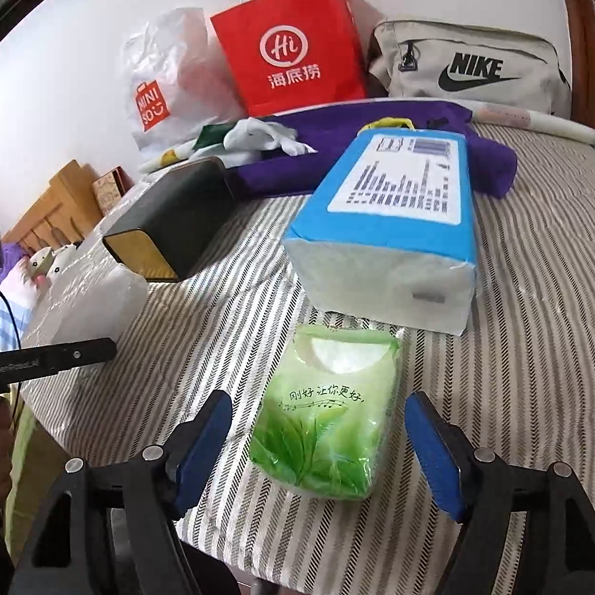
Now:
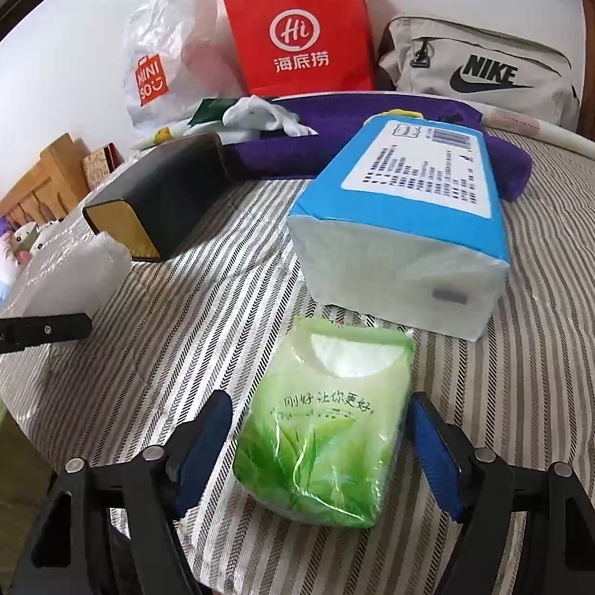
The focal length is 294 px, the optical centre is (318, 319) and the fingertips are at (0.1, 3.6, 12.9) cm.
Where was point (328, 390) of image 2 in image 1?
[325, 384]
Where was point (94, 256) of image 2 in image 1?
[115, 285]
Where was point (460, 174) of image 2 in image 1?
[435, 184]
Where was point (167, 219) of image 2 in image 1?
[182, 242]
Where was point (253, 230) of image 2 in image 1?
[260, 247]
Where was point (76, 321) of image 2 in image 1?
[102, 345]
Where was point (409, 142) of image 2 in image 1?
[391, 156]
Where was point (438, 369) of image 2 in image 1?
[427, 362]
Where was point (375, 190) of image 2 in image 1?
[356, 210]
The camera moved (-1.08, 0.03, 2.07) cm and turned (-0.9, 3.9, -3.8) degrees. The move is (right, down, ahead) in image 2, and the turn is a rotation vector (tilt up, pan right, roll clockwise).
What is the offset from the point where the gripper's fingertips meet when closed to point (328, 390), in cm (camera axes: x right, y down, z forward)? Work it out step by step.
In image 1: (325, 384)
Lens distortion: small
Corrected for the turn = (325, 384) rotated by (0.9, -3.9, 3.8) degrees = (301, 379)
Shift in x = 301 - 328 = -27 px
Pixels from centre = 301 - 318 = -17 px
Depth = (focal length × move right - pixels from centre × move ahead) / shift = (294 × (-1.08) - (-17) × 2.07) / (-27) = (-317.52 - (-35.19)) / (-27) = -282.33 / (-27) = 10.5 cm
Right of the camera = (x - centre x) × depth / focal length = (328 - 318) × 10.5 / 294 = 0.4 cm
Down from the camera = (y - centre y) × depth / focal length = (390 - 319) × 10.5 / 294 = 2.5 cm
From the fingertips = (right, down, depth) - fingertips = (0.4, 2.5, 10.5) - (0.1, 3.6, 12.9) = (0.3, -1.1, -2.4) cm
Would closing now pinch that exact spot? maybe
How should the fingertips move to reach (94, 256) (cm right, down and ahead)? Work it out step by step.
In image 1: (115, 285)
Lens distortion: too large to triangulate
Depth by eye ≈ 15.4 cm
Right of the camera ≈ -15.3 cm
Down from the camera ≈ -4.3 cm
From the fingertips = (right, down, depth) - fingertips = (-15.3, -4.3, 15.4) - (0.1, 3.6, 12.9) = (-15.4, -7.9, 2.5) cm
Would closing now pinch that exact spot? no
